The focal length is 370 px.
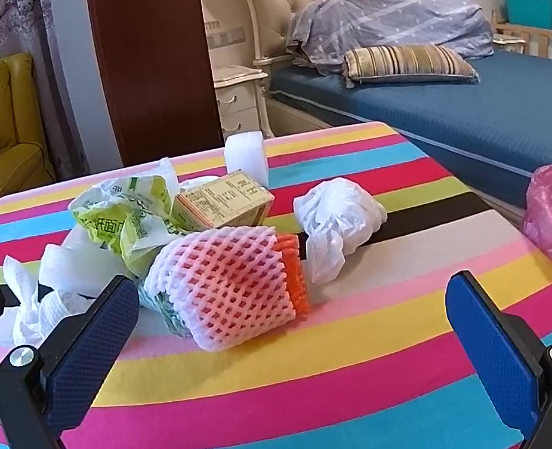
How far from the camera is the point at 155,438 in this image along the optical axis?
0.217 metres

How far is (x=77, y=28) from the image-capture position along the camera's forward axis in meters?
1.287

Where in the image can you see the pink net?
(227, 286)

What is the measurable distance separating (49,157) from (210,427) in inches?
76.33

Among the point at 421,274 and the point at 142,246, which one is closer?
the point at 142,246

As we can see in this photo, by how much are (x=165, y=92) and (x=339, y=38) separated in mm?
1144

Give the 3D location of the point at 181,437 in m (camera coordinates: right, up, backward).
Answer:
(-0.065, -0.148, -0.218)

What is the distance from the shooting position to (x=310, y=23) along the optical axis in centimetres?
164.6

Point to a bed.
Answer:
(531, 116)

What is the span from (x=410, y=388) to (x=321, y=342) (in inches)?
3.11

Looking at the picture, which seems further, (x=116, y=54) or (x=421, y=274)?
(x=116, y=54)

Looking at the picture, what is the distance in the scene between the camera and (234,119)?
71.50 inches

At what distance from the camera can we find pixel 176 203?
0.329m

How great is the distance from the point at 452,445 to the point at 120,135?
916mm

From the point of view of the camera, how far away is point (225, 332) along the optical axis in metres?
0.257

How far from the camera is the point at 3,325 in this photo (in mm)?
317

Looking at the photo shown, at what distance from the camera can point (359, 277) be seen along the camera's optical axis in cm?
33.2

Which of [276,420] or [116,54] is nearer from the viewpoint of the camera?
[276,420]

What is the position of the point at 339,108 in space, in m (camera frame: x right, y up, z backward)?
(0.269, 0.489, -1.500)
